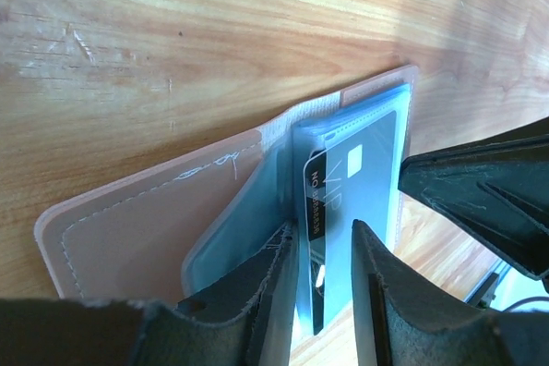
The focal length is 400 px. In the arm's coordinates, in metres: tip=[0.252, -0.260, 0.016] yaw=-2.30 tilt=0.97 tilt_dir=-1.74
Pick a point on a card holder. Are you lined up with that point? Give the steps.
Card holder: at (117, 236)
Going straight down, the gripper lands at: (323, 227)
Offset right in the picture: about -0.067 m
Offset up in the picture: about 0.025 m (as if seen from straight overhead; perspective puts the point's pixel below the landing spot)
Picture right, in the arm's axes = (cos(yaw), sin(yaw)) = (cos(-2.30), sin(-2.30)) = (-0.666, -0.746)
Picture up, in the arm's axes = (-sin(yaw), cos(yaw)) = (0.746, -0.666)
Move = offset right * picture right + offset up * picture up = -0.067 * (-0.666, -0.746) + 0.025 * (0.746, -0.666) = (0.063, 0.033) m
Target = tip + move = (0.252, -0.260) + (0.063, 0.033) = (0.315, -0.227) m
Distance to move = sqrt(0.063^2 + 0.033^2) = 0.071 m
Lined up (within 0.02 m)? 0.071 >= 0.02, so no
